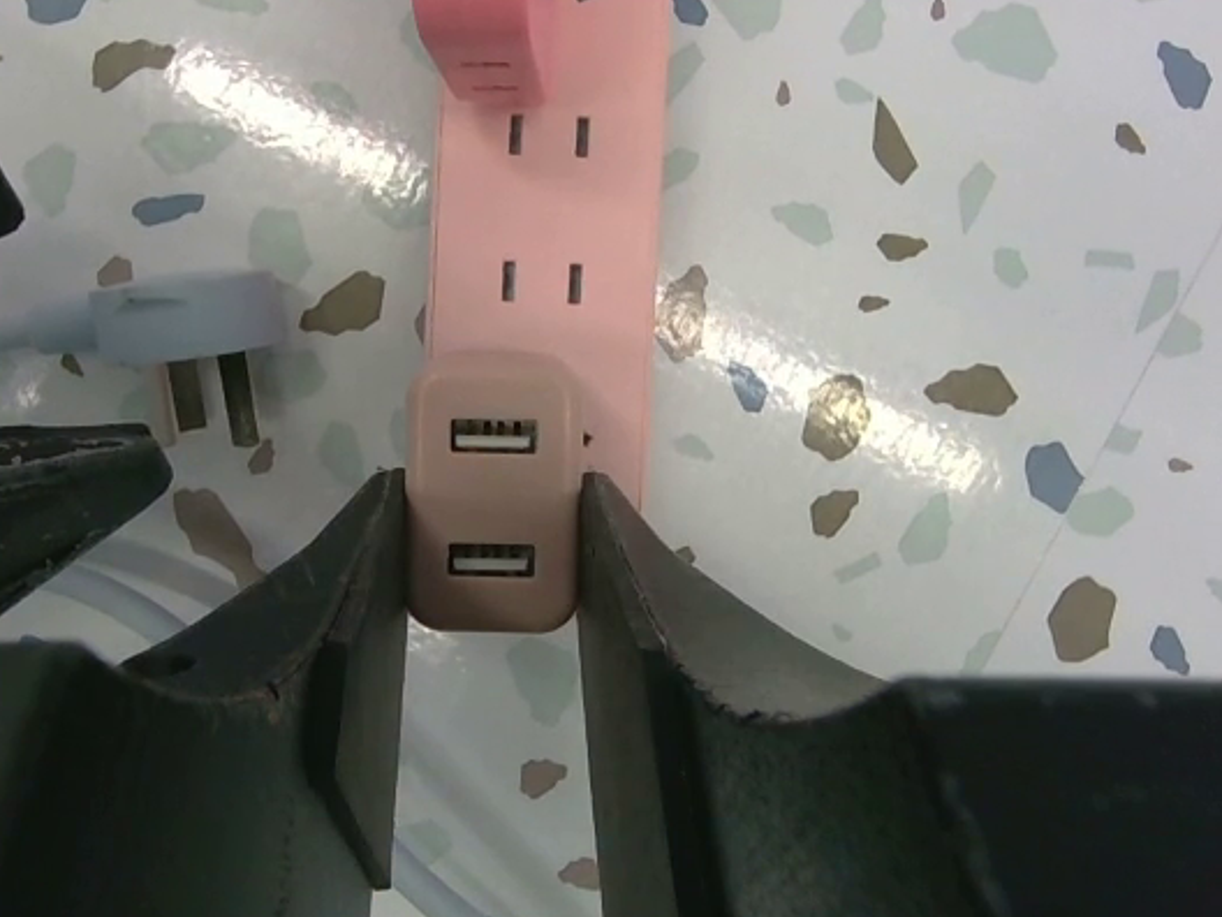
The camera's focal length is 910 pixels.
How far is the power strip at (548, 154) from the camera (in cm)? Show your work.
Real size ≈ 4.2 cm
Edge pixels: (439, 149), (661, 161)
Size in the image = √((661 − 439)² + (161 − 149)²) = 222 px
Distance from the camera = focal length × real size / size in the image = 910 × 4.2 / 222 = 17.2 cm
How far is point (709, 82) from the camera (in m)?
0.199
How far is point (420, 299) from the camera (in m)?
0.202
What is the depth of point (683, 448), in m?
0.202
